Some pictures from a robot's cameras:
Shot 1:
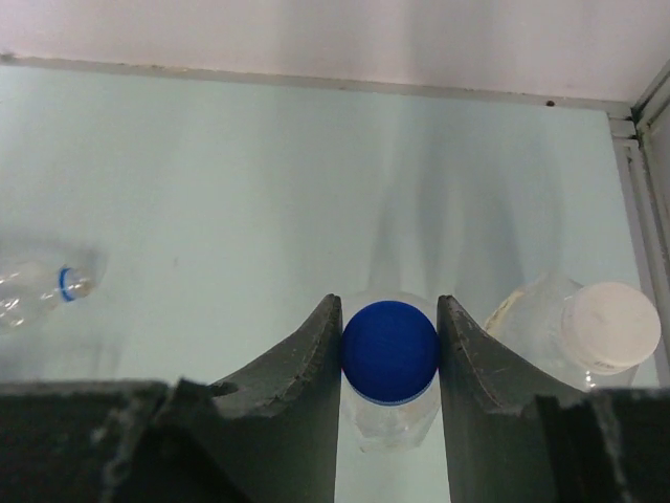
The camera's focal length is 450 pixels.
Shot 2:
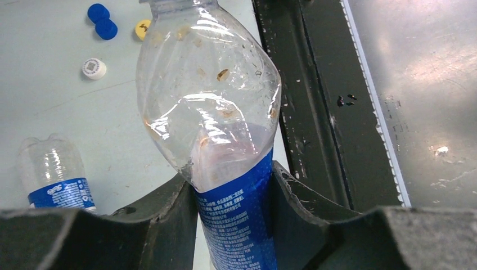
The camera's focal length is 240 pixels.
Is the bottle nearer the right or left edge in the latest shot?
left

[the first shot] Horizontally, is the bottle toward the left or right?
left

